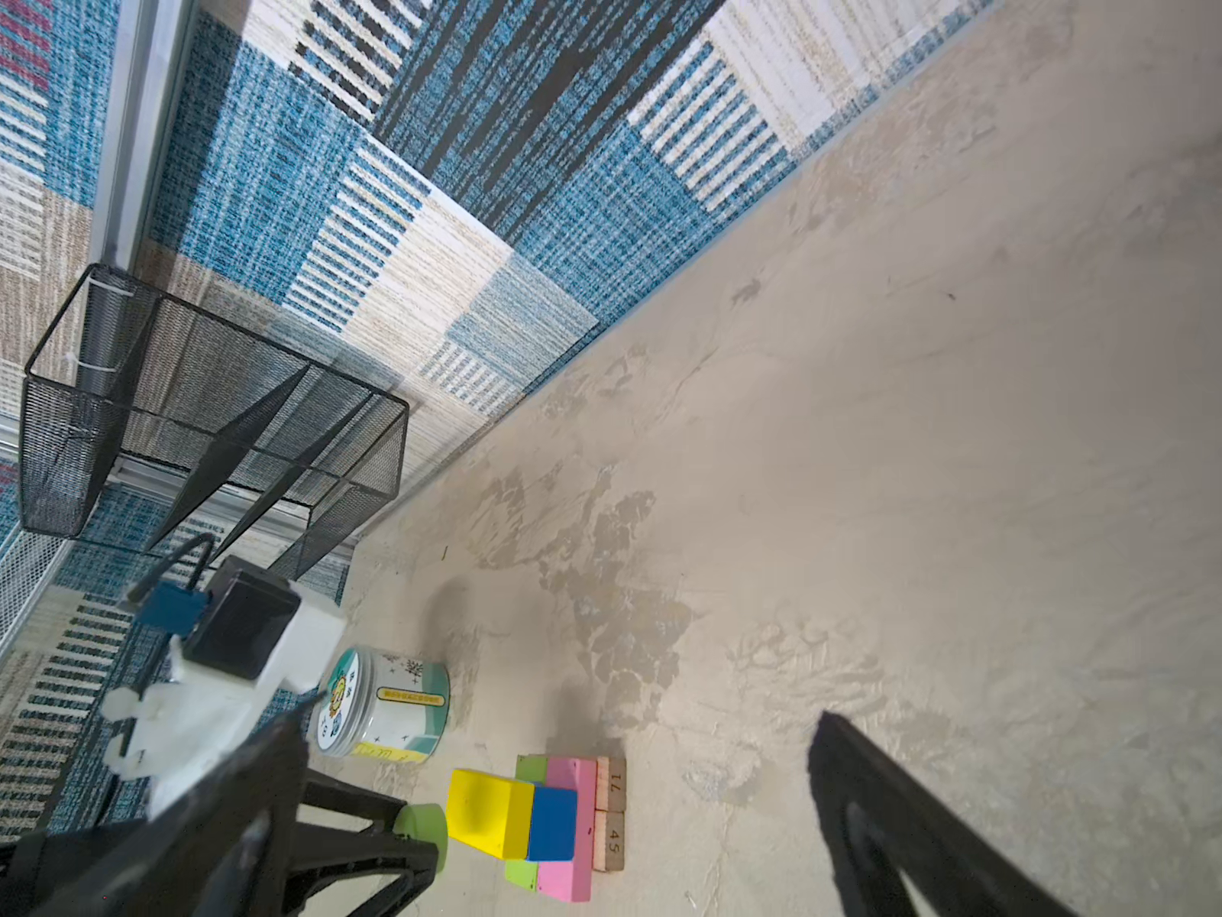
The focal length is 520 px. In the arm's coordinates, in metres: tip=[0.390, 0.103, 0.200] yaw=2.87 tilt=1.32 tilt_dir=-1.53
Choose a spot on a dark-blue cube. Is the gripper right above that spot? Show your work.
Dark-blue cube: at (552, 822)
Spot straight below the gripper: (942, 828)
Offset right in the picture ≈ -0.164 m
Offset up in the picture ≈ 0.015 m
Picture right, in the arm's axes = (cos(yaw), sin(yaw)) = (cos(2.87), sin(2.87)) = (-0.963, 0.268)
Picture up, in the arm's axes = (-sin(yaw), cos(yaw)) = (-0.268, -0.963)
Move = offset right * picture right + offset up * picture up = -0.164 * (-0.963, 0.268) + 0.015 * (-0.268, -0.963) = (0.154, -0.058) m
Target = tip + move = (0.390, 0.103) + (0.154, -0.058) = (0.544, 0.045) m
Distance to move = sqrt(0.154^2 + (-0.058)^2) = 0.165 m
Lined up (within 0.02 m)? 0.165 >= 0.02, so no
